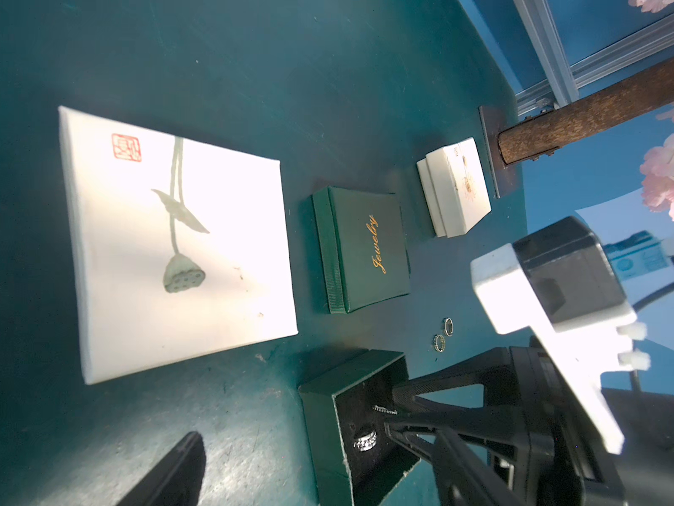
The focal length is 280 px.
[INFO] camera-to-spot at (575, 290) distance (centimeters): 10.9
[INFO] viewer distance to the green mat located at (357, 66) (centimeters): 26.4
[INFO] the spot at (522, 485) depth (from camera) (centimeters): 13.8
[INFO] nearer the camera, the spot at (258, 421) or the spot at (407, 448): spot at (258, 421)
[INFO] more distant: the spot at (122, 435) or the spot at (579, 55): spot at (579, 55)
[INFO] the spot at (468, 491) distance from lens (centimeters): 6.9
